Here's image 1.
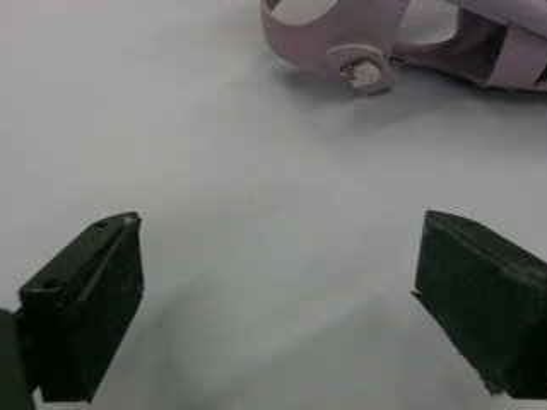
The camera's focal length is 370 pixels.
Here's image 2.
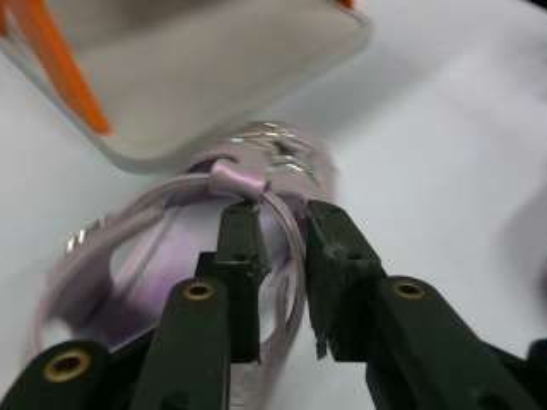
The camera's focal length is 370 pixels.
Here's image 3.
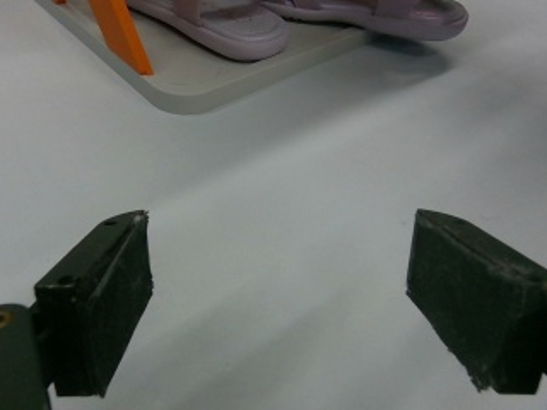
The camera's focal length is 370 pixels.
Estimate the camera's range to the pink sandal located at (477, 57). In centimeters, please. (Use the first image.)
17.0
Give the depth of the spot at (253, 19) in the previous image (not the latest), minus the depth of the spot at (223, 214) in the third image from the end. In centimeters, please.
15.3
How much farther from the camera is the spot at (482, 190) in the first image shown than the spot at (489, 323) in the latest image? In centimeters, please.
7.7
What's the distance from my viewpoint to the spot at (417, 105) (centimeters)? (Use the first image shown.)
17.5
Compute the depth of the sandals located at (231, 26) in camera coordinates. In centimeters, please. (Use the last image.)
22.0
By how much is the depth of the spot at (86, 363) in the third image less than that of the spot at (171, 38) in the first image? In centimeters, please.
13.4
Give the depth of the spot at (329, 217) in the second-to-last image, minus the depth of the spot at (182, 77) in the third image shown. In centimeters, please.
-11.0
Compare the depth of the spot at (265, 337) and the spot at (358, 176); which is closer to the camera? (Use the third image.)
spot at (265, 337)
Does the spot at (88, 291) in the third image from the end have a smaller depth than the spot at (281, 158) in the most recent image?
Yes.
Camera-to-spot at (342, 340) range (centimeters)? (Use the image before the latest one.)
8.0
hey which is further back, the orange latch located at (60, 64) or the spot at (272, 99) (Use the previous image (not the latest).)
spot at (272, 99)
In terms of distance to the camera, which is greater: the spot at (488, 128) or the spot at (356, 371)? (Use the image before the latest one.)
spot at (488, 128)
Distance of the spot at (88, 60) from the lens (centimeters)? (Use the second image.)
22.5
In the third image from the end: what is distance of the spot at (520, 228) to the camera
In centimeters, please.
13.8
